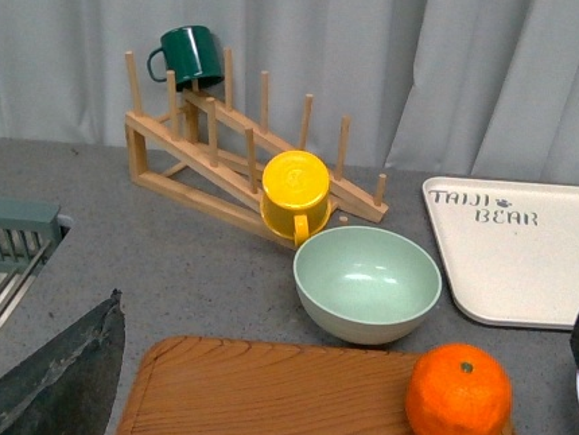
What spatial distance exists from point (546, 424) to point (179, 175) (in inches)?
20.56

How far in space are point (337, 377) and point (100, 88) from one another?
54.5cm

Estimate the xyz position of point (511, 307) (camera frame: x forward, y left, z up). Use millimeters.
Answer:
(550, -228, -93)

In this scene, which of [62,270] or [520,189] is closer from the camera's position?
[62,270]

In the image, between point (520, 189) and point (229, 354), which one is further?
point (520, 189)

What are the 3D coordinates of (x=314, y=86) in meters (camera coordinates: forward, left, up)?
(0.730, -0.034, 0.177)

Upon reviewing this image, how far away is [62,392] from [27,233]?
2.061ft

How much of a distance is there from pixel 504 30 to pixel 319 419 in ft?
1.803

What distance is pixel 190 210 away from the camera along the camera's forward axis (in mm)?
672

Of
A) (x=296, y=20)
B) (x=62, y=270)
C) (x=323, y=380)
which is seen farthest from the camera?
(x=296, y=20)

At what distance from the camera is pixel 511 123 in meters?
0.728

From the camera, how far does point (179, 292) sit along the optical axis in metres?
0.543

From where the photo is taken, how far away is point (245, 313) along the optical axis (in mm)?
525

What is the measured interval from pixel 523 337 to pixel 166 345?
0.340 metres

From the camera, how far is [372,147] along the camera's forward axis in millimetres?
767

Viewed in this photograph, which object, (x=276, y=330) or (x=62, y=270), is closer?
(x=276, y=330)

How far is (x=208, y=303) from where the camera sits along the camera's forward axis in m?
0.533

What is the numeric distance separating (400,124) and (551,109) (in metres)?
0.199

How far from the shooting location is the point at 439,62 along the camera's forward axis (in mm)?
692

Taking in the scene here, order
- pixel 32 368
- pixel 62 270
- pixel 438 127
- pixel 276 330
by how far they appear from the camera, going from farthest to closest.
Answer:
pixel 438 127 > pixel 62 270 > pixel 276 330 > pixel 32 368

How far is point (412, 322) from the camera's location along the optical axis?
45.6 cm

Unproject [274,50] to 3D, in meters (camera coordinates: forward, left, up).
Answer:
(0.708, 0.020, 0.220)

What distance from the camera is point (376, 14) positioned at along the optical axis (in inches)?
26.08
